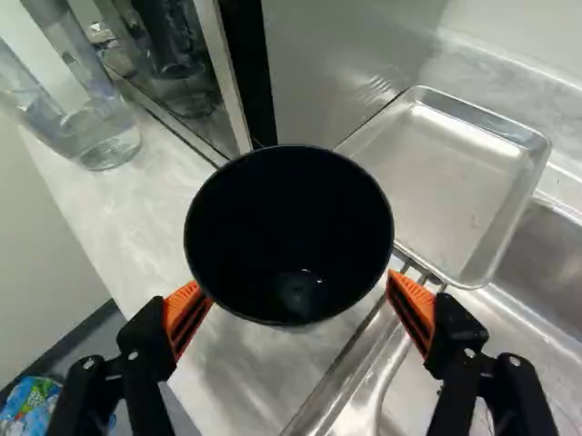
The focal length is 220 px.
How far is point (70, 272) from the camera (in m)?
0.783
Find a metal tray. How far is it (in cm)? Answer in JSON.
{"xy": [457, 167], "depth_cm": 31.9}
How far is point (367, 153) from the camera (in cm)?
33.7
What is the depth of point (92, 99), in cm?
26.5
